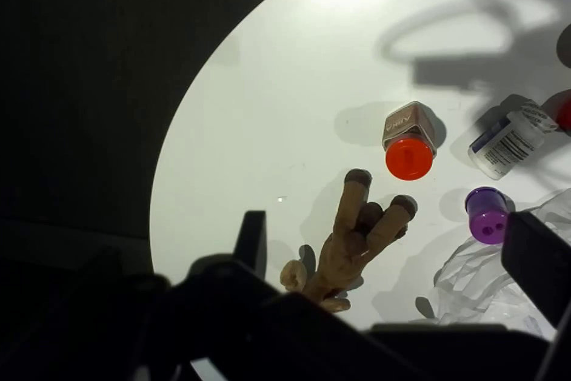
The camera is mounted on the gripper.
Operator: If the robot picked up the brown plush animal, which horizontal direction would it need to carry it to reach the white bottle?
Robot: right
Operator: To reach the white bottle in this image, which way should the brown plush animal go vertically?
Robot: up
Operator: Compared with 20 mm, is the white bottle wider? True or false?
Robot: true
